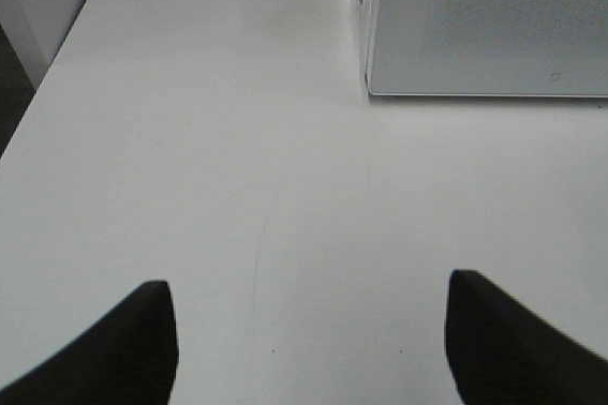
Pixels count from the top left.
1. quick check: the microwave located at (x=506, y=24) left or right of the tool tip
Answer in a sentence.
In this image, the microwave located at (x=506, y=24) sits on the gripper's right.
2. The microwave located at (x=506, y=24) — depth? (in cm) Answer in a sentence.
Seen from the camera, the microwave located at (x=506, y=24) lies at a depth of 45.5 cm.
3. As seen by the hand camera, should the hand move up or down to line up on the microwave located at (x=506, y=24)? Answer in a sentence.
In the camera picture, the vertical way to aim at the microwave located at (x=506, y=24) is up.
